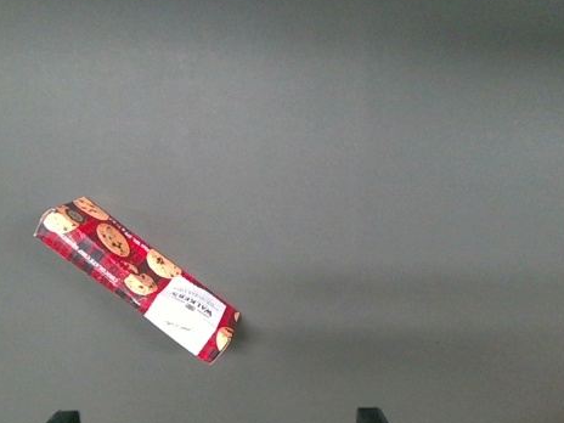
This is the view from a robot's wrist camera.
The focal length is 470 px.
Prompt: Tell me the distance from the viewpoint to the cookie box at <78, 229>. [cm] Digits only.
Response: 47.9

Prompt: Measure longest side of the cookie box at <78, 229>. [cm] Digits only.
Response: 23.7

